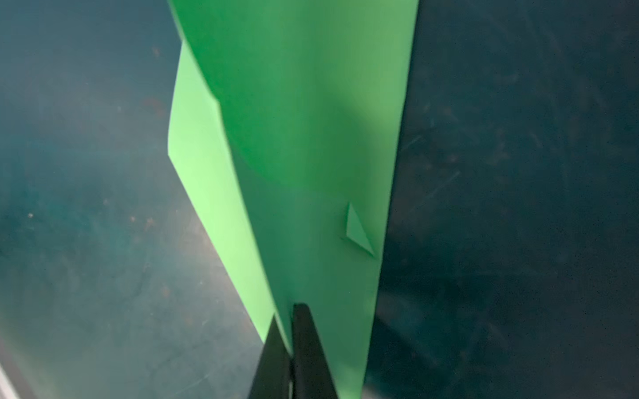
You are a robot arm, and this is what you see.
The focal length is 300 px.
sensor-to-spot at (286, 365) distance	7.5 cm
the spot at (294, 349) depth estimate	8.0 cm
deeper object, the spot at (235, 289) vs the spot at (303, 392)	the spot at (235, 289)
